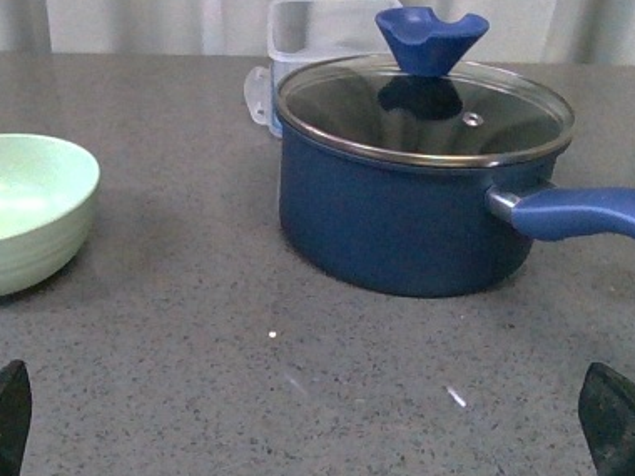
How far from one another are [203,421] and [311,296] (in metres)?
0.111

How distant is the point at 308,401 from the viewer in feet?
1.029

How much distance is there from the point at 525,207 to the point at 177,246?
0.207 meters

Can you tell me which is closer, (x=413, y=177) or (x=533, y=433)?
(x=533, y=433)

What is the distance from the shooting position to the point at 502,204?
1.133 ft

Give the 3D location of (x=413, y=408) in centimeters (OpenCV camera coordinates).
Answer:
(4.4, 7.9, 31.5)

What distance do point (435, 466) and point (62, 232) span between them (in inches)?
8.53

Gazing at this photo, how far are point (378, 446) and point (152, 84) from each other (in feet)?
1.664

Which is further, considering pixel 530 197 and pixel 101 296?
pixel 101 296

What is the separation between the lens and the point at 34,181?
1.368 ft

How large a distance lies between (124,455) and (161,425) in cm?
2.2

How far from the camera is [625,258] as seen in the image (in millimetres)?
442

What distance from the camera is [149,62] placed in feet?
2.470

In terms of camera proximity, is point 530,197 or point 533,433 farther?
point 530,197

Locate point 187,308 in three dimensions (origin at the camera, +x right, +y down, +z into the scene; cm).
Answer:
(-7.2, 3.9, 36.6)

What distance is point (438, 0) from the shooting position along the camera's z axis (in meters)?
0.770

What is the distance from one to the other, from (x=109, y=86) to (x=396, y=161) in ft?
1.439

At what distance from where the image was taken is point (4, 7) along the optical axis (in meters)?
0.739

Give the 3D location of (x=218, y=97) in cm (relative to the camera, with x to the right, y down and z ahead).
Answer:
(-10.0, -14.1, 65.9)

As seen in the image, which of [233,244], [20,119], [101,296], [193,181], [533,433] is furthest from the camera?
[20,119]

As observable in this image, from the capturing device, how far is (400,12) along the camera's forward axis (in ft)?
1.320

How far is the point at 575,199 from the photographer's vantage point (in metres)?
0.318

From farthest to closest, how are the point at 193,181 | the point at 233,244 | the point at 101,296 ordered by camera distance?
the point at 193,181 → the point at 233,244 → the point at 101,296
